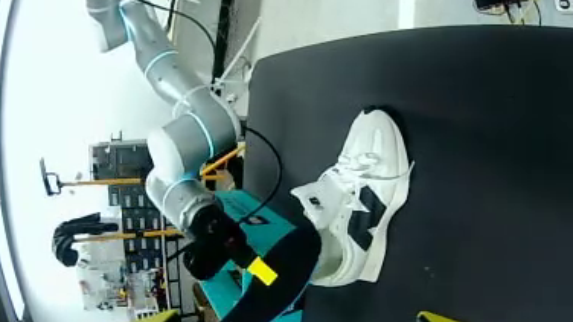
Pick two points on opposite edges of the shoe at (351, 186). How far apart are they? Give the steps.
True span ≈ 28.0 cm
Endpoints: (316, 284), (380, 110)
Span in pixels = √((380 - 316)² + (284 - 110)²) = 185 px
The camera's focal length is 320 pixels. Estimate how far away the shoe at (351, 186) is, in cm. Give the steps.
Depth = focal length · true span / span in pixels = 320 · 28.0 / 185 = 48.4 cm
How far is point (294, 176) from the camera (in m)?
0.74
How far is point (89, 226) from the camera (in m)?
2.37
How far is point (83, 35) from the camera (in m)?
2.30
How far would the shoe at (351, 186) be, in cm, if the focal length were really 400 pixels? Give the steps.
Depth = focal length · true span / span in pixels = 400 · 28.0 / 185 = 60.5 cm
